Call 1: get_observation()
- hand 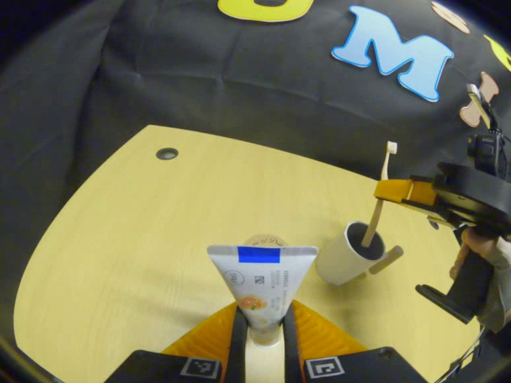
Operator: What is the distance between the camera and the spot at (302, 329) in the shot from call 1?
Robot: about 3.3 inches
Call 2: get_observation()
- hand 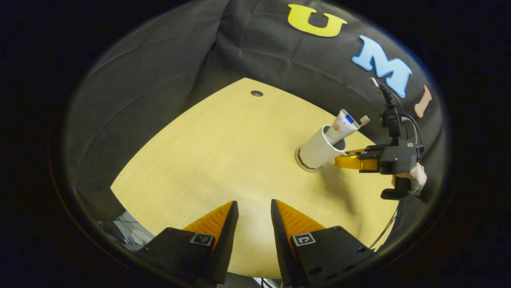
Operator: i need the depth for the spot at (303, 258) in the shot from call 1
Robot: about 2.9 inches
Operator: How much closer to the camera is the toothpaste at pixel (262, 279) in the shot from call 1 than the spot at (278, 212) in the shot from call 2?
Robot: 1.1 inches
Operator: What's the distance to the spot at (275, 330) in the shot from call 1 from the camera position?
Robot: about 4.2 inches
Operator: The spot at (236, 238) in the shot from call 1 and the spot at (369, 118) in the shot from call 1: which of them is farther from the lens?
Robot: the spot at (369, 118) in the shot from call 1
